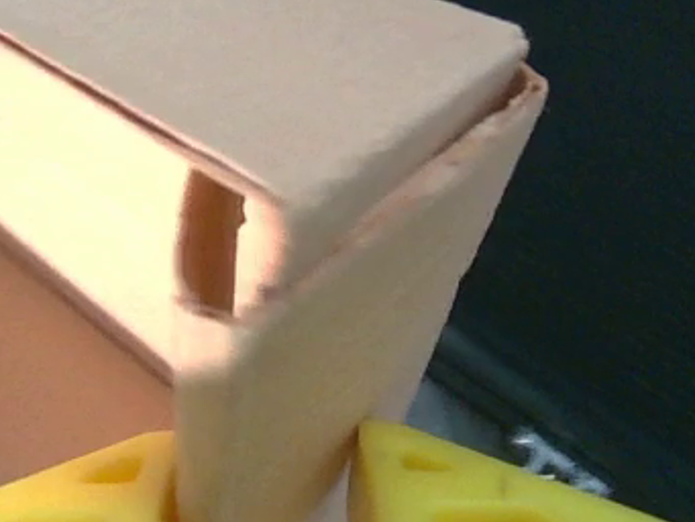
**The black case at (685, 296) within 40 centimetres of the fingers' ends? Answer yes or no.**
yes

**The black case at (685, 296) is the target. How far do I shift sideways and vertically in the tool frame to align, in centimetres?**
It's 14.0 centimetres to the right and 7.8 centimetres down.

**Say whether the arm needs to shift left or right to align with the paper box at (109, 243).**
Pretty sure it's left.

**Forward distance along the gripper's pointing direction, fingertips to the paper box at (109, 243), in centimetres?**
Approx. 6.5 centimetres.

